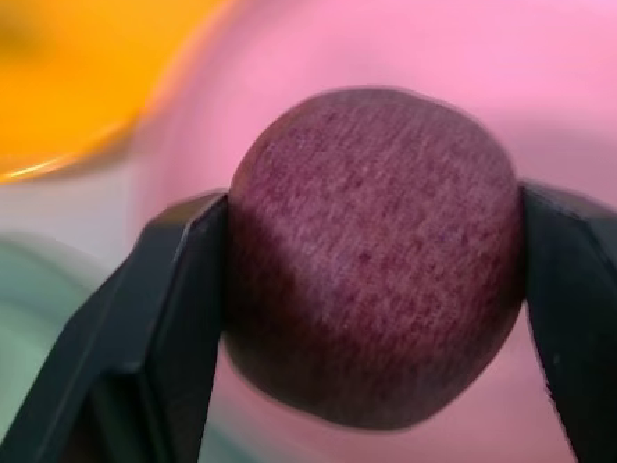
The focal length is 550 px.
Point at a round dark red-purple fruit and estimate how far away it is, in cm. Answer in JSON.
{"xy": [373, 256], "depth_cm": 8.2}
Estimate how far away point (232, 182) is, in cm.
10.0
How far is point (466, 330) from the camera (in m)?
0.083
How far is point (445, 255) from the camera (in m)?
0.083
